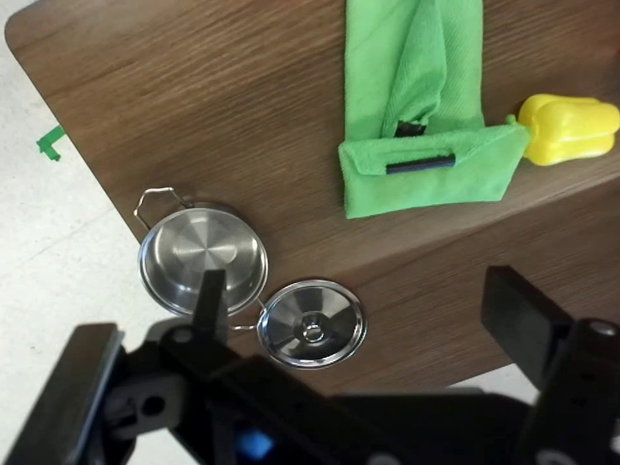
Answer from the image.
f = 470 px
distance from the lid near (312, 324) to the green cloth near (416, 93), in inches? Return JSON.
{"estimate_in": 8.5}
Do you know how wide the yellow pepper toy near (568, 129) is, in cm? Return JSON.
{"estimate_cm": 5.6}
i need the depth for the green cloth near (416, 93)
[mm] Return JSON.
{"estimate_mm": 305}
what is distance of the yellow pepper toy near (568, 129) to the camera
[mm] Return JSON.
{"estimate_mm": 301}
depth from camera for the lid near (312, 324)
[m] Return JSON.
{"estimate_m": 0.424}
